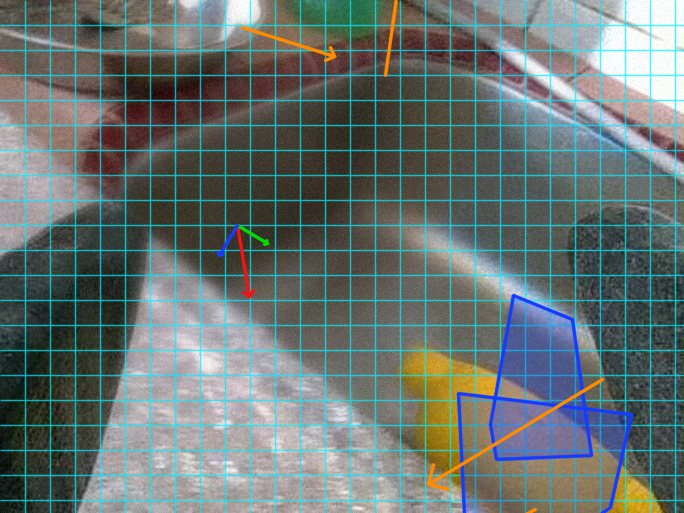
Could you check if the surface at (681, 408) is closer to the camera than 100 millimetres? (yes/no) Yes
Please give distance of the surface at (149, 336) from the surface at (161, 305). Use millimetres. 11 millimetres
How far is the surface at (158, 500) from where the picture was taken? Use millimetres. 135 millimetres
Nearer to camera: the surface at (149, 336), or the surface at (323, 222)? The surface at (149, 336)
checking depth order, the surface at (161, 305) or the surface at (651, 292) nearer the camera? The surface at (651, 292)
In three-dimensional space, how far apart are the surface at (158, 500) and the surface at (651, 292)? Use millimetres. 100 millimetres
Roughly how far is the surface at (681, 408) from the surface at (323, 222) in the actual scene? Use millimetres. 390 millimetres
